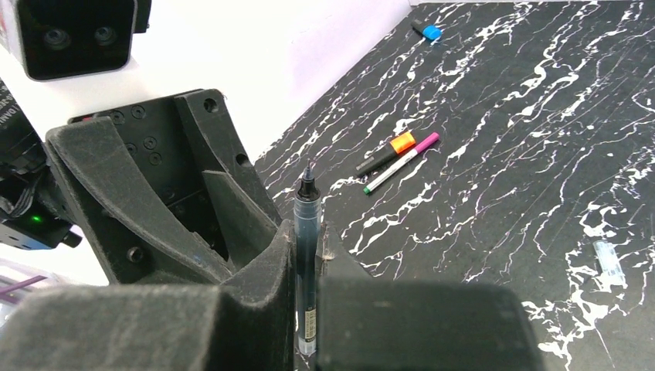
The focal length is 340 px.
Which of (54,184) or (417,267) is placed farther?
(417,267)

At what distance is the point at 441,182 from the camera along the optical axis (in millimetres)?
463

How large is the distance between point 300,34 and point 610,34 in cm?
53.4

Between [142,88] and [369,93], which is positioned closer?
[142,88]

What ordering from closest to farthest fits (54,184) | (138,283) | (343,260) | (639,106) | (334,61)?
(343,260) < (138,283) < (54,184) < (639,106) < (334,61)

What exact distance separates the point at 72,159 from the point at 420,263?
14.32 inches

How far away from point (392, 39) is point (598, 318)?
67.0 centimetres

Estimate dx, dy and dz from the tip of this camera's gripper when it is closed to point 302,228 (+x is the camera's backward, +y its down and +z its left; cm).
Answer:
(3.1, -0.4, 0.1)

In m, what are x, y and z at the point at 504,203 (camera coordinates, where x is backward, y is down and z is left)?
(-0.400, 0.018, -0.212)

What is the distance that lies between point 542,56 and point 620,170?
0.797 feet

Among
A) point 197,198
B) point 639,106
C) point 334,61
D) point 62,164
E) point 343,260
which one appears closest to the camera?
point 343,260

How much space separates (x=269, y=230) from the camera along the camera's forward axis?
0.523 ft

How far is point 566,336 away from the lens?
0.30m

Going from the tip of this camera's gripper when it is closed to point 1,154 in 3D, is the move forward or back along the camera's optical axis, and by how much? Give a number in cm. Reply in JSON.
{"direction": "forward", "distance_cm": 2.5}

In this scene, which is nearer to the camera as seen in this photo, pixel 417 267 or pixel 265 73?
pixel 417 267

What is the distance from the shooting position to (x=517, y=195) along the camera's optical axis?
0.40m

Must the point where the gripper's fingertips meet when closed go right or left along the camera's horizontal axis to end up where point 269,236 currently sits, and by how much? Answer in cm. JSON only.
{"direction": "left", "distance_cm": 2.0}

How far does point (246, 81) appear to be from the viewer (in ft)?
2.27

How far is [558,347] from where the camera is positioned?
0.29 m

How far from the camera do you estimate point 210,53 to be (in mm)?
634

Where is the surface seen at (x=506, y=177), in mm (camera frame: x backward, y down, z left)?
(-420, -15, -225)

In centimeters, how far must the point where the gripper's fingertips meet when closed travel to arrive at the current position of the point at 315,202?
3.9

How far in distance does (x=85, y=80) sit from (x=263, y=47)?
588 mm

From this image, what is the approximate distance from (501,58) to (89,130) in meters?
0.61

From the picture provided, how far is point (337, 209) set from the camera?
1.725 feet

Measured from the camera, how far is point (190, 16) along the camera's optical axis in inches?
23.32

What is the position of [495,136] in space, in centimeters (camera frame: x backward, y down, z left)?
(-46.6, -7.4, -23.4)
